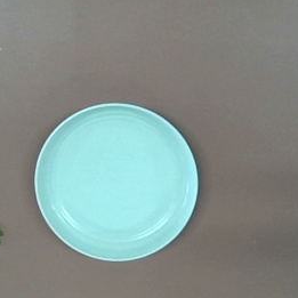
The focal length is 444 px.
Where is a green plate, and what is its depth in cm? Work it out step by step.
Location: (118, 182)
Opposite edges: (34, 182), (198, 182)
Apparent size = 198 - 34 = 164 px
Real size ≈ 20.0 cm
Depth = focal length · real size / apparent size = 444 · 20.0 / 164 = 54.1 cm
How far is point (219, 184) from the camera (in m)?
0.55
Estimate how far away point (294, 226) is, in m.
0.56
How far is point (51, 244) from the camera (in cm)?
59.1
